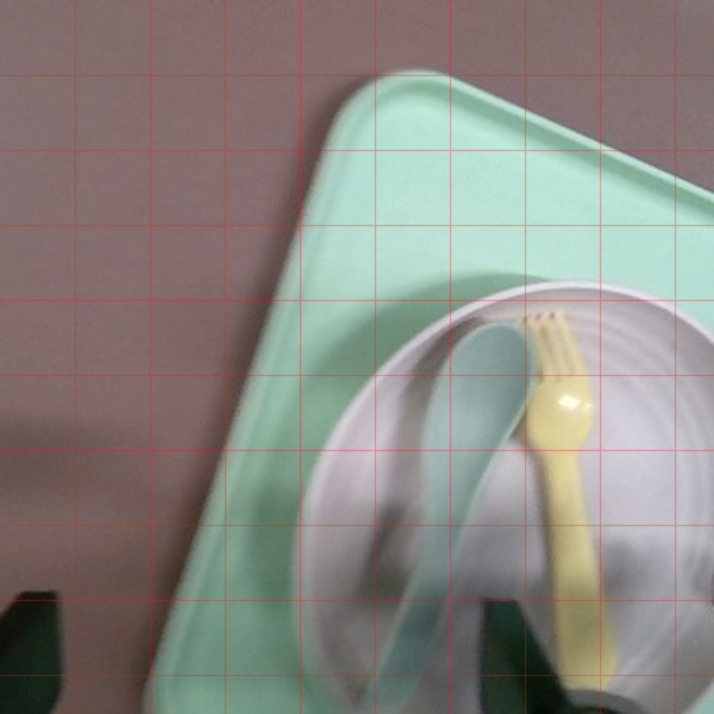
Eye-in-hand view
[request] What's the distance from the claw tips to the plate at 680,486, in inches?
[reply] 8.1 inches.
